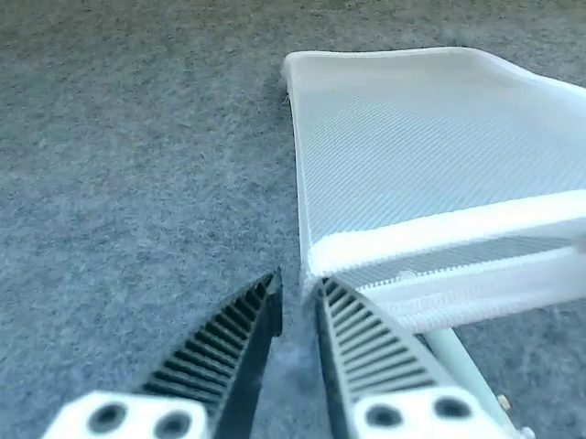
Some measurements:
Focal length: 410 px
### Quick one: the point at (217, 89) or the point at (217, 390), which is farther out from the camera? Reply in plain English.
The point at (217, 89).

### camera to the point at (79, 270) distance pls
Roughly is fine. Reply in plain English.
Its depth is about 223 millimetres.

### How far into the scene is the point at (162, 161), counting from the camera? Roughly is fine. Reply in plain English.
Roughly 267 millimetres from the viewpoint.

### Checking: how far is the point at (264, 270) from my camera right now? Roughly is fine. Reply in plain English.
Around 216 millimetres.

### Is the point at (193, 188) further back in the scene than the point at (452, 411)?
yes

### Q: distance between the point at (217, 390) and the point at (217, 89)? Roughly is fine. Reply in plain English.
I get 261 millimetres.

